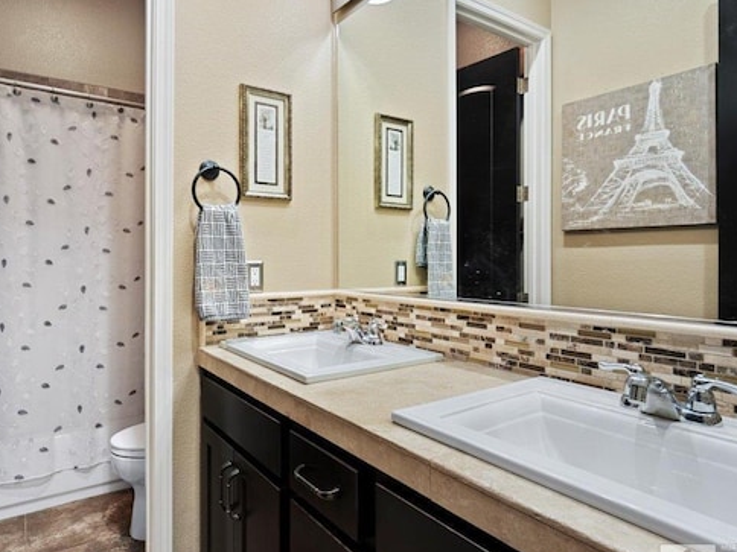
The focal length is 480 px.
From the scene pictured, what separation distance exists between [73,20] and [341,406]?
2.56 meters

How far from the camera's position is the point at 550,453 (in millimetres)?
999

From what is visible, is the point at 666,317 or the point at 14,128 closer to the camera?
the point at 666,317

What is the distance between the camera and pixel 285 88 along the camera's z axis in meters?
1.81

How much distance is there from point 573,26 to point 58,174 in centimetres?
229

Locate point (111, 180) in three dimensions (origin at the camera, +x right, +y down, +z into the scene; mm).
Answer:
(-1348, -504, 2401)

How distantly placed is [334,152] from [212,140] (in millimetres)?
511

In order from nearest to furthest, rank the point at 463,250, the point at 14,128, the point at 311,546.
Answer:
the point at 311,546 → the point at 463,250 → the point at 14,128

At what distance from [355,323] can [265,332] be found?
1.12 feet

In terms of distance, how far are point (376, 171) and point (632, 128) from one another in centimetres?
94

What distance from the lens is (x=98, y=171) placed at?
2.36 metres

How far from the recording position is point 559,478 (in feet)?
2.15

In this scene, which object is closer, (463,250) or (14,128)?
(463,250)

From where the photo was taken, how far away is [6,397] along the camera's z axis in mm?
2136

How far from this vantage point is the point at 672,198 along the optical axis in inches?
43.1

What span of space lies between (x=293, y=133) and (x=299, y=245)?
437 millimetres

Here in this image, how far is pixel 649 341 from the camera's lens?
104 cm

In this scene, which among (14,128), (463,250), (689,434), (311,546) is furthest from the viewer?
(14,128)

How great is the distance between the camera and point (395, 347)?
5.22ft

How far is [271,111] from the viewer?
176 centimetres

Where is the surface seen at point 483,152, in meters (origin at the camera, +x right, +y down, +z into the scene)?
(0.36, -0.39, 1.53)

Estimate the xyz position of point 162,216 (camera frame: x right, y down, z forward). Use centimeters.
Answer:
(-69, -20, 154)
